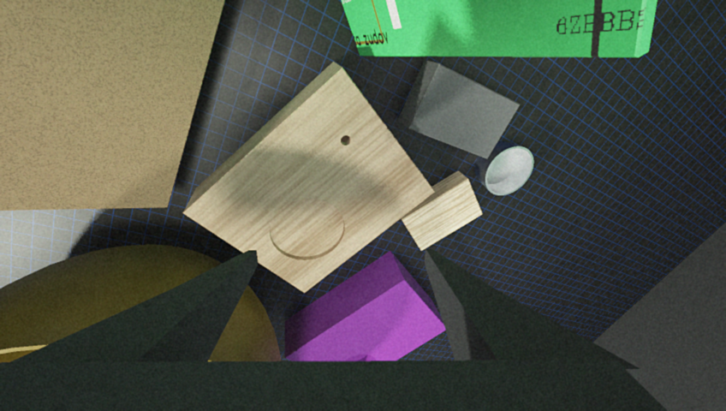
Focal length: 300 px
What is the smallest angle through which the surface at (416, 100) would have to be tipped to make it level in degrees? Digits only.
89
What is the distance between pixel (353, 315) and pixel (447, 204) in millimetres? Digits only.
121
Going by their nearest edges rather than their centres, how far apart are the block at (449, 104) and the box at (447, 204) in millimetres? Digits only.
20
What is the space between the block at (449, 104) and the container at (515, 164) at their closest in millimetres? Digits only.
8
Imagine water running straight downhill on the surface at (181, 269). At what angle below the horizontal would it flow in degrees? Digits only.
76
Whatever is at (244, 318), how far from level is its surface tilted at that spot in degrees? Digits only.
83
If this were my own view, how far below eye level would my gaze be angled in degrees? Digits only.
57
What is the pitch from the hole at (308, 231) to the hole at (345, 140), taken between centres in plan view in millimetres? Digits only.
68
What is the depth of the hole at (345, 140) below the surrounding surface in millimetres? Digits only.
7
